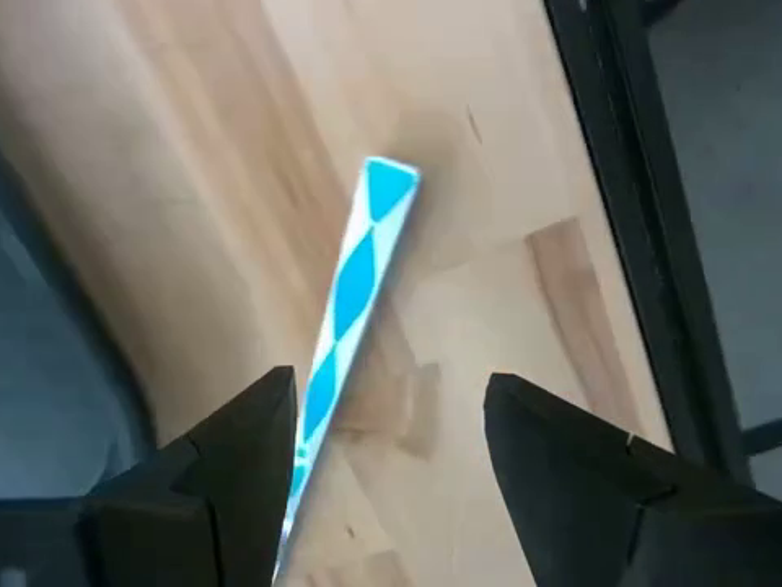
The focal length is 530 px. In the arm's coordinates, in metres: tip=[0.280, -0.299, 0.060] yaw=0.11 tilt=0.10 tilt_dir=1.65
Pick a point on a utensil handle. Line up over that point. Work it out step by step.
Utensil handle: at (347, 318)
Going straight down, the gripper lands at: (378, 326)
Error right in the picture ≈ -0.009 m
Error up in the picture ≈ 0.002 m
Picture right, in the arm's axes = (cos(yaw), sin(yaw)) = (cos(0.11), sin(0.11)) = (0.994, 0.110)
Picture up, in the arm's axes = (-sin(yaw), cos(yaw)) = (-0.110, 0.994)
Move = error right × picture right + error up × picture up = -0.009 × (0.994, 0.110) + 0.002 × (-0.110, 0.994) = (-0.009, 0.001) m
New position = tip + move = (0.280, -0.299) + (-0.009, 0.001) = (0.271, -0.298) m
Distance to move = √((-0.009)² + 0.001²) = 0.009 m
Already lined up (within 0.02 m)? 0.009 < 0.02, so yes
